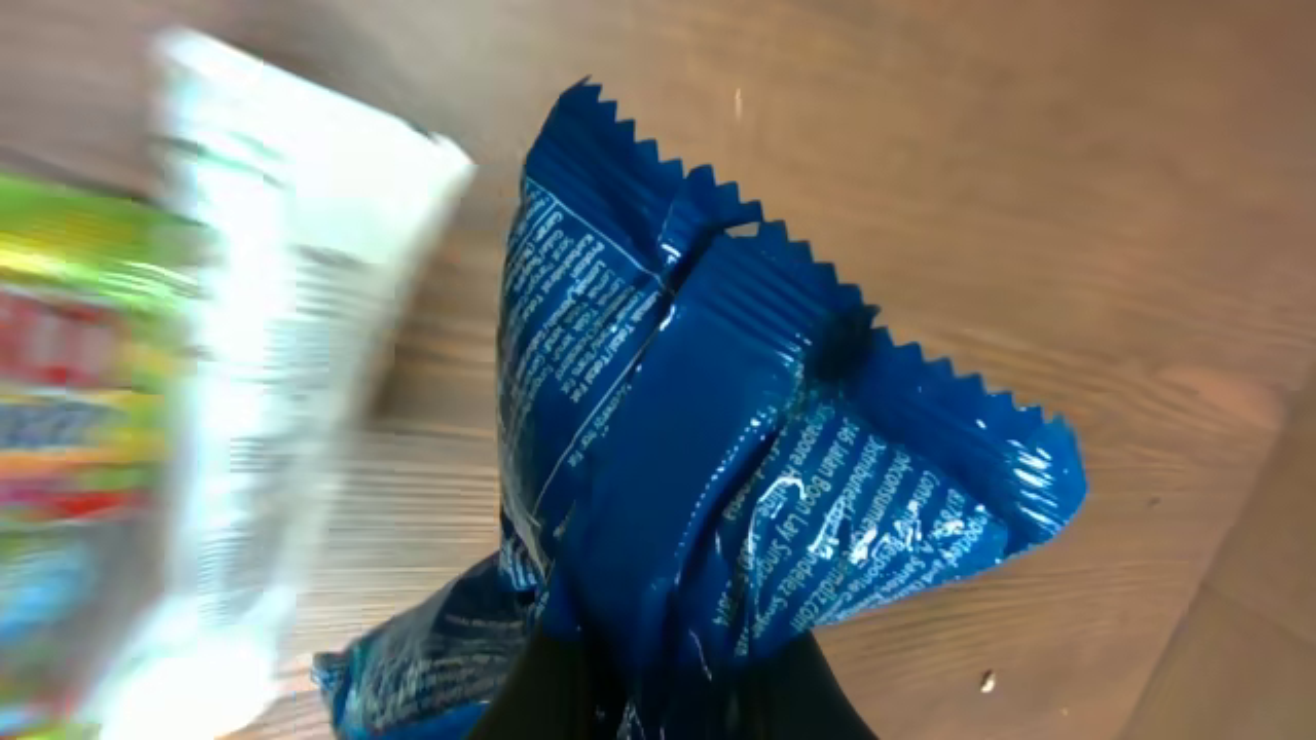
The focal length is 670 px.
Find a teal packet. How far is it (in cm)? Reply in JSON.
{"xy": [770, 473], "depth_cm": 7.1}
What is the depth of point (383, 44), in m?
0.19
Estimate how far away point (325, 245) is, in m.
0.17
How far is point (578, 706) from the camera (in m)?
0.07
